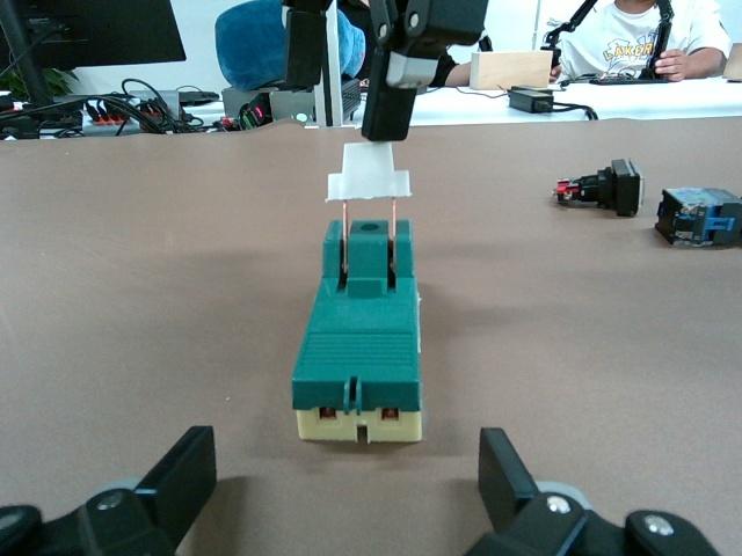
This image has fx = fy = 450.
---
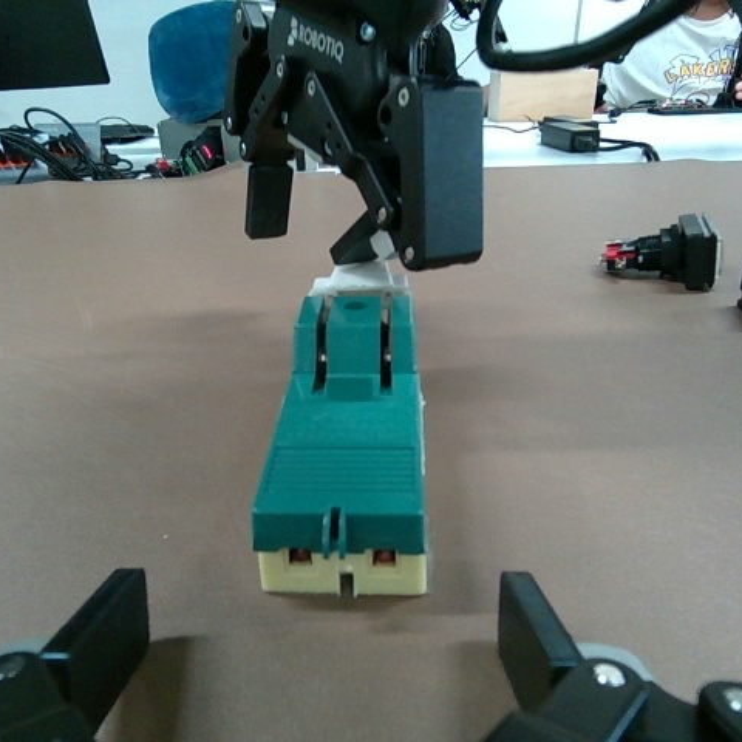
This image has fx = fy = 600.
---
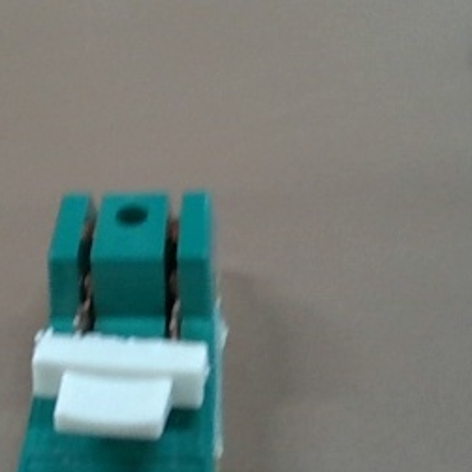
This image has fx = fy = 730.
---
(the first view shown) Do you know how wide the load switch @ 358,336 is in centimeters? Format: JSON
{"answer_cm": 4.3}
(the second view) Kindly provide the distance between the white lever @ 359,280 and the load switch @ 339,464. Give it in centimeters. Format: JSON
{"answer_cm": 9.8}
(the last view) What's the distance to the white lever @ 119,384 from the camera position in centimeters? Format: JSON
{"answer_cm": 15.6}
